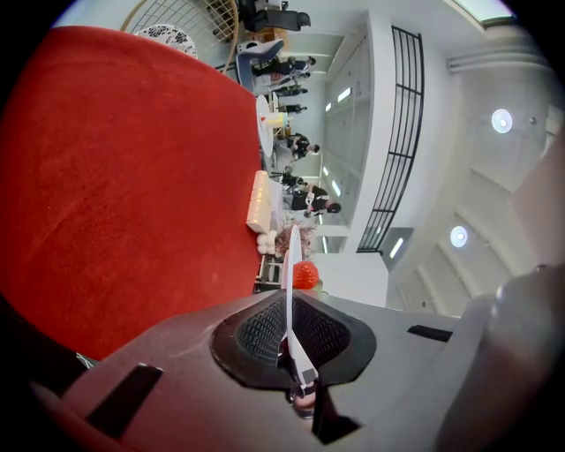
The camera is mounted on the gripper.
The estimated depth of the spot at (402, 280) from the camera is 13 feet.
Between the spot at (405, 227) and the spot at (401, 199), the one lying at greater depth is the spot at (405, 227).
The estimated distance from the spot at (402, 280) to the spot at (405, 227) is 7 feet.
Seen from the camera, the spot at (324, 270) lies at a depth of 11 feet.
